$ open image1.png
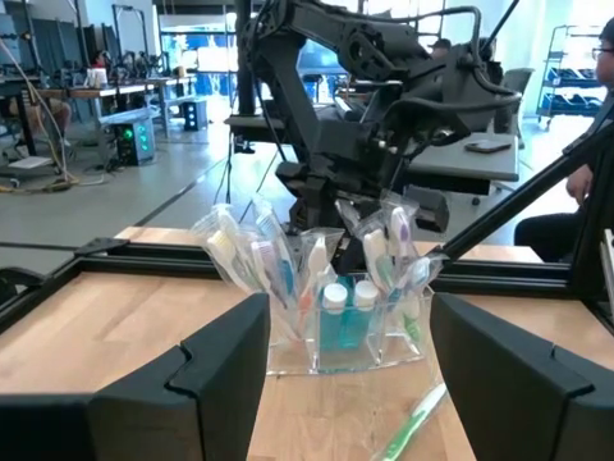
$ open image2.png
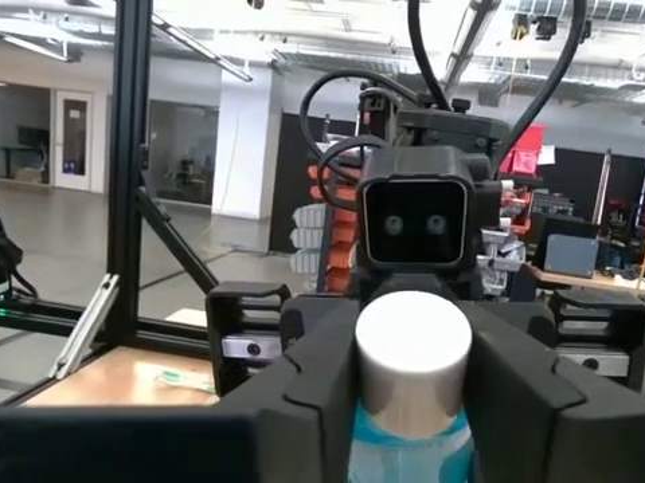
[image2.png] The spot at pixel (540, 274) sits 1.99 meters from the camera.
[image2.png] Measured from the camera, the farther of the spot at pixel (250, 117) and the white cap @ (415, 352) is the spot at pixel (250, 117).
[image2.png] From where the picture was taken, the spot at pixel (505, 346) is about 0.07 meters away.
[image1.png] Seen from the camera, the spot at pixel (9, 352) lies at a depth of 0.45 meters.
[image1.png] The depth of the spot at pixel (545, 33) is 3.94 meters.
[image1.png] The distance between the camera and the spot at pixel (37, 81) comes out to 4.04 meters.
